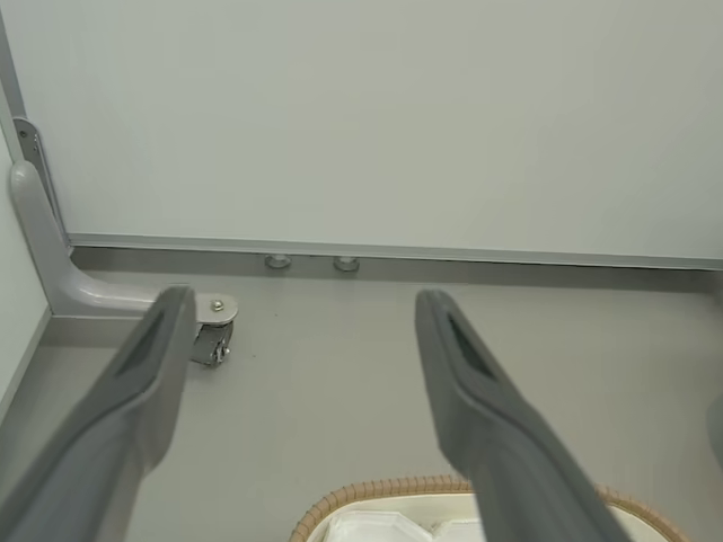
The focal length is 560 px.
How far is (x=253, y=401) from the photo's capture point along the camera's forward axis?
24.44 inches

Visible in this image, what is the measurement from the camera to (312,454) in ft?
1.91

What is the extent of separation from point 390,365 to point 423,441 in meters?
0.11

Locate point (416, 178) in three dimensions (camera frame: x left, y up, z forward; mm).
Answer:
(-66, 113, 684)

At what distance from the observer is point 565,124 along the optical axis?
664 millimetres

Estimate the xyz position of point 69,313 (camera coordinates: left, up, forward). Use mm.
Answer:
(321, -47, 571)

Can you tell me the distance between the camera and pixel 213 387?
0.63 m

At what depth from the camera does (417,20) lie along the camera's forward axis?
56.3 cm

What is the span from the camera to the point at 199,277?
0.76 meters

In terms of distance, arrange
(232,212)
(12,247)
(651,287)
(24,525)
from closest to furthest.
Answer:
(24,525) → (12,247) → (232,212) → (651,287)

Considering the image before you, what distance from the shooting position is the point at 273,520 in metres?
0.52

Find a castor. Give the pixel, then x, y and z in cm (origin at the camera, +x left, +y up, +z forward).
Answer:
[213,332], at (16.9, -7.1, 61.8)

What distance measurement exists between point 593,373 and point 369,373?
288 mm

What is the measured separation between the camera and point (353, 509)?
15.70 inches

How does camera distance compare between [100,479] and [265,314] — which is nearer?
[100,479]

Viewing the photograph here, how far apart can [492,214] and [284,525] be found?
0.45 m

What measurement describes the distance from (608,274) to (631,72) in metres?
0.36

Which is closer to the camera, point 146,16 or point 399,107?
point 146,16
